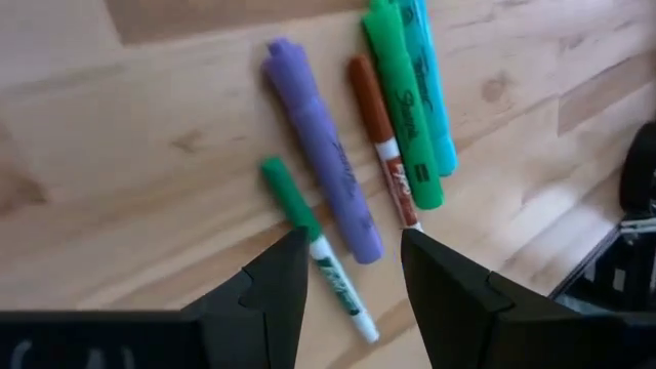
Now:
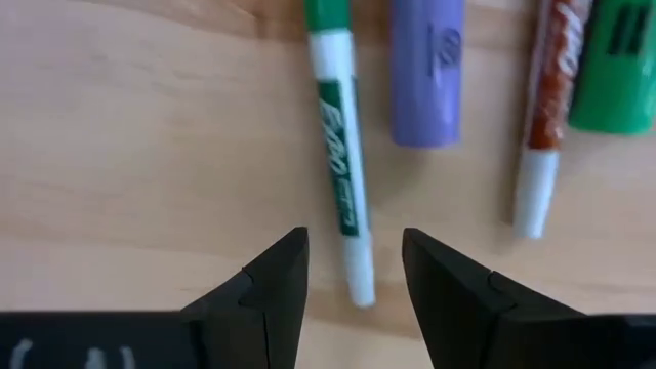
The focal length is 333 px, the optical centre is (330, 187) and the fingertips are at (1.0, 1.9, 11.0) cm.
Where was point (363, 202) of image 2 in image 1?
[356, 297]
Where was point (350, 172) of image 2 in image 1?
[346, 288]
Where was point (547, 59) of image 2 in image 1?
[399, 193]
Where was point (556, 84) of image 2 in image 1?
[406, 200]
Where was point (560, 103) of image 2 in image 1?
[411, 205]
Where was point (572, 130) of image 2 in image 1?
[420, 211]
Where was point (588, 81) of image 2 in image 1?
[417, 193]
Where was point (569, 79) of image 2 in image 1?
[410, 195]
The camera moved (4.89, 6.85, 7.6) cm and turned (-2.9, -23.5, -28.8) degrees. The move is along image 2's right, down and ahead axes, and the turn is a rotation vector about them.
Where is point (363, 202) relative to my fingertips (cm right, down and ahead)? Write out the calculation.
In image 1: (356, 297)
Lens distortion: small
With the camera's turn undone = (356, 297) rotated by (2.9, 23.5, 28.8) degrees = (438, 322)
Disparity in y = 322 - 202 = 120 px
Pixels from centre = 322 - 187 = 135 px
Depth = (focal length * move down - pixels from centre * move ahead) / disparity = (333 * 6.85 - 135 * 7.6) / 120 = (2281.05 - 1026) / 120 = 1255.05 / 120 = 10.5 cm
Right of the camera = (x - centre x) * depth / focal length = (363 - 330) * 10.5 / 333 = 1.0 cm
Down from the camera = (y - centre y) * depth / focal length = (202 - 187) * 10.5 / 333 = 0.5 cm
From the fingertips = (right, down, depth) - fingertips = (1.0, 0.5, 10.5) - (1.0, 1.9, 11.0) = (0.0, -1.4, -0.5) cm
Between the fingers? maybe
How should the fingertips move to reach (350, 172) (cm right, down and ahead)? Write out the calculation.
In image 1: (346, 288)
Lens distortion: small
With the camera's turn undone = (346, 288) rotated by (2.9, 23.5, 28.8) degrees = (433, 307)
Disparity in y = 307 - 172 = 135 px
Pixels from centre = 307 - 187 = 120 px
Depth = (focal length * move down - pixels from centre * move ahead) / disparity = (333 * 6.85 - 120 * 7.6) / 135 = (2281.05 - 912) / 135 = 1369.05 / 135 = 10.1 cm
Right of the camera = (x - centre x) * depth / focal length = (350 - 330) * 10.1 / 333 = 0.6 cm
Down from the camera = (y - centre y) * depth / focal length = (172 - 187) * 10.1 / 333 = -0.5 cm
From the fingertips = (right, down, depth) - fingertips = (0.6, -0.5, 10.1) - (1.0, 1.9, 11.0) = (-0.4, -2.4, -0.9) cm
Between the fingers? no
